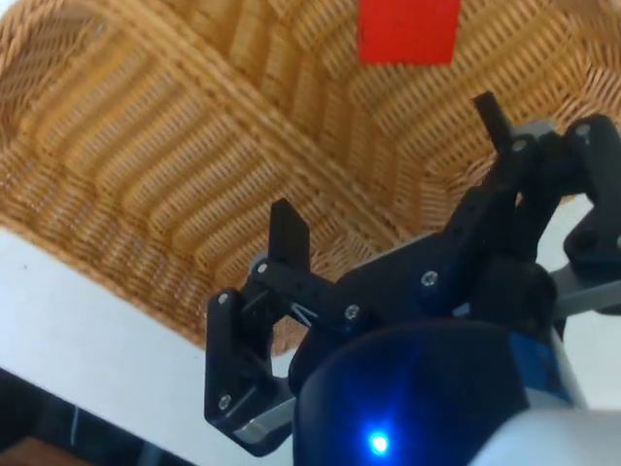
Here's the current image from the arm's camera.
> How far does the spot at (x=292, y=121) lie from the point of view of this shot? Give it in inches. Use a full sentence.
Seen from the camera, the spot at (x=292, y=121) lies at a depth of 13.6 inches.
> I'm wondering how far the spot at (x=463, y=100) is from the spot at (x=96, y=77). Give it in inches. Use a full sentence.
The estimated distance from the spot at (x=463, y=100) to the spot at (x=96, y=77) is 9.4 inches.
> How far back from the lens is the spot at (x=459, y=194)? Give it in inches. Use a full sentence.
The spot at (x=459, y=194) lies at roughly 16.2 inches from the camera.
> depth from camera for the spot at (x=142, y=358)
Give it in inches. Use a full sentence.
The spot at (x=142, y=358) has a depth from the camera of 24.1 inches.
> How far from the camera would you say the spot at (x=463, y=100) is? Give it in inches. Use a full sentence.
The camera depth at the spot at (x=463, y=100) is 15.0 inches.
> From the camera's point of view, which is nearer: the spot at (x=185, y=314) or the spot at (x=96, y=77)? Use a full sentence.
Between the spot at (x=185, y=314) and the spot at (x=96, y=77), the lens is nearest to the spot at (x=96, y=77).
